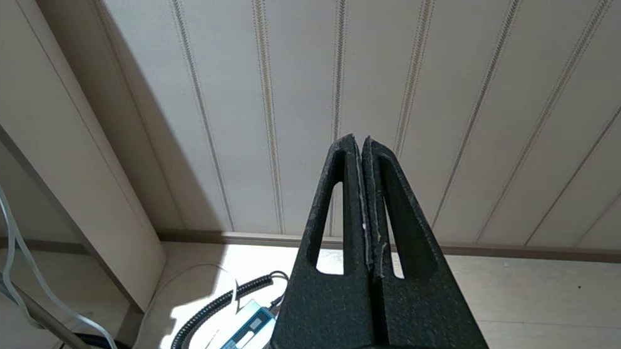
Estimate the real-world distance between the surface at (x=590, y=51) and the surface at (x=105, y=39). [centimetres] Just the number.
56.9

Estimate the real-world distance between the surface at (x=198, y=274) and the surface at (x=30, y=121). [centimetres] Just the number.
44.5

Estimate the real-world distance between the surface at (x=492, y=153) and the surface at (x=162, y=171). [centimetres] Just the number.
52.2

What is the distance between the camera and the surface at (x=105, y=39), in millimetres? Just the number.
485

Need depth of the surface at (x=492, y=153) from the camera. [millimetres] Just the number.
584

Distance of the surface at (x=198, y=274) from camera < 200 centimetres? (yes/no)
yes

